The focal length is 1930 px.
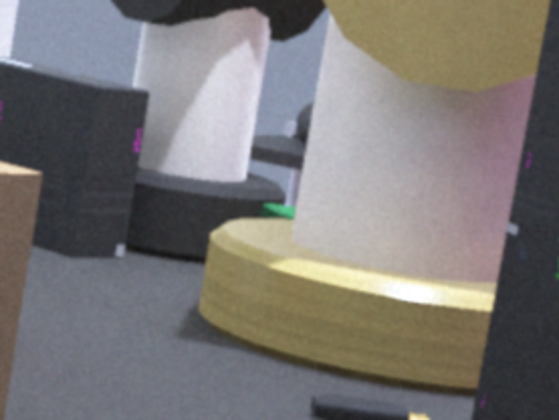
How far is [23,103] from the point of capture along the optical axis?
82.1 centimetres

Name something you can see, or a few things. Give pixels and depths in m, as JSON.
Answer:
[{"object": "box", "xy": [67, 148], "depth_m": 0.804}, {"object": "plug", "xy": [366, 412], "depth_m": 0.584}]

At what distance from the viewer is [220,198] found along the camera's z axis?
2.755 feet

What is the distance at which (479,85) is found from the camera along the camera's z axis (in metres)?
0.650

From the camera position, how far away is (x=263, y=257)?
0.671 meters

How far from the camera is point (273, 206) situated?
842 millimetres

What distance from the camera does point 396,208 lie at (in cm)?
67.5

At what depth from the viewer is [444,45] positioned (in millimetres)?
650
